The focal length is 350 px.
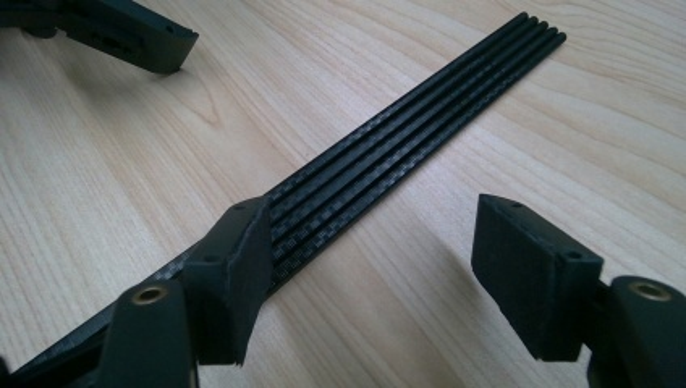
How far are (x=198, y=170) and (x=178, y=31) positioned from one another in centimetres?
5.6

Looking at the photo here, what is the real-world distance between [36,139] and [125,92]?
0.038 metres

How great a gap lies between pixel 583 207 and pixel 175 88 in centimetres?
16.3

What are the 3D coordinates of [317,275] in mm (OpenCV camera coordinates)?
(-8, 26, 112)

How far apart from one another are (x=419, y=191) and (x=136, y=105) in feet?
0.396

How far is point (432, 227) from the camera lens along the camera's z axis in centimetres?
11.7

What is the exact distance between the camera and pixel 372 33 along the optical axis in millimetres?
158

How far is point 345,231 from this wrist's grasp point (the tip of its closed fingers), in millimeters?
11

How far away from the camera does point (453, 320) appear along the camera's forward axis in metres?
0.104

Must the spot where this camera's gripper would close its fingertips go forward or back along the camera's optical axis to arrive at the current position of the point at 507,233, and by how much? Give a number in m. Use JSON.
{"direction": "back", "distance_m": 0.035}

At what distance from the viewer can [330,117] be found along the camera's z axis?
5.45 inches

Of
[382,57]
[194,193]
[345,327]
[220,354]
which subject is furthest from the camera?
[382,57]

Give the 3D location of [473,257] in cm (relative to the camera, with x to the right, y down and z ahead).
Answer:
(4.0, 2.0, 10.8)

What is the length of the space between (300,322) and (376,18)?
13.6 centimetres

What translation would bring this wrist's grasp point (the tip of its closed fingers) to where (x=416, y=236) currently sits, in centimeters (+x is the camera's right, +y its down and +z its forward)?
(1.6, 0.8, 0.3)

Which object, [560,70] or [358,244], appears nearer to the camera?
[358,244]

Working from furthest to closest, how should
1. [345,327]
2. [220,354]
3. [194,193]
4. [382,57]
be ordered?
1. [382,57]
2. [194,193]
3. [345,327]
4. [220,354]

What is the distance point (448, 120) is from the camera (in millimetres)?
133

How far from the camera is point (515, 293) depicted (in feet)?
0.246

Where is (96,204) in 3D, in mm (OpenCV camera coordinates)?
(-89, 4, 126)

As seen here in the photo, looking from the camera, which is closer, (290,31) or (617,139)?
(617,139)

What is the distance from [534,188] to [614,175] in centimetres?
2.9

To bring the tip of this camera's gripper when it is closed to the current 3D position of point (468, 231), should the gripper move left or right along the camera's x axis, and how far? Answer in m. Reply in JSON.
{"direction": "right", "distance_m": 0.033}

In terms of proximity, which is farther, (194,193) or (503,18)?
(503,18)

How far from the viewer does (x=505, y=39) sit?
0.150 m

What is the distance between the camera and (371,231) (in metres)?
0.117

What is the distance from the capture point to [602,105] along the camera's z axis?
5.33 inches
